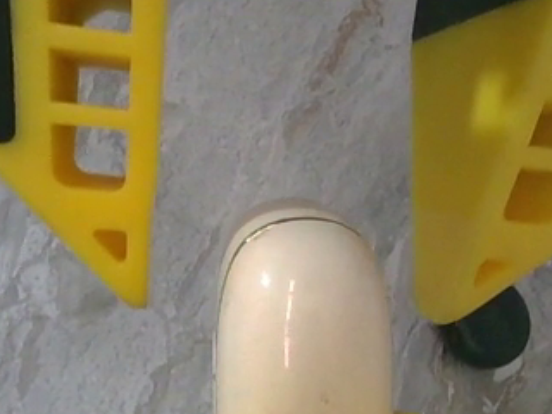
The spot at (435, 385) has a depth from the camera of 34.3 centimeters.
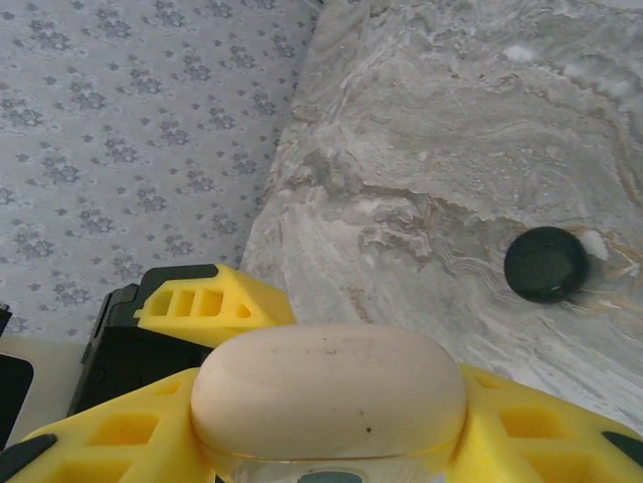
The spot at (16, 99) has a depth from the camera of 53.2 centimeters.
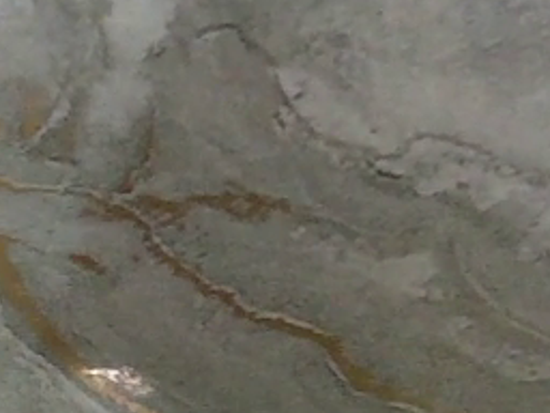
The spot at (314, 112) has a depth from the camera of 7.9 centimeters.
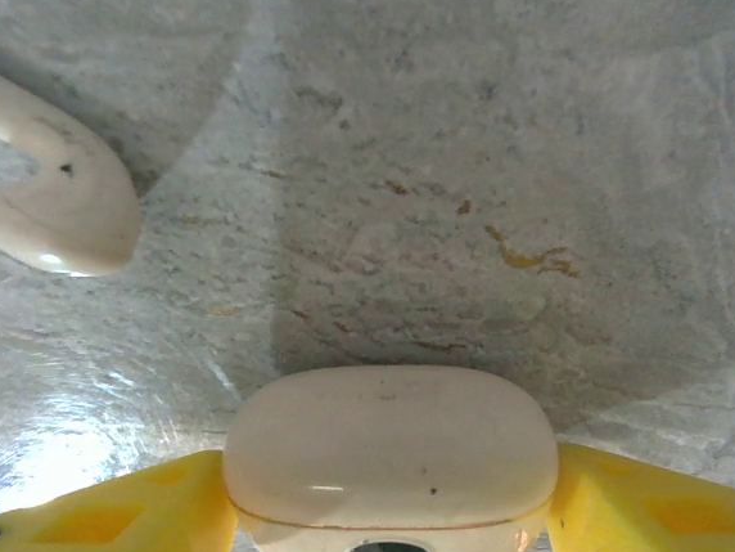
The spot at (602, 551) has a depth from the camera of 6.8 centimeters.
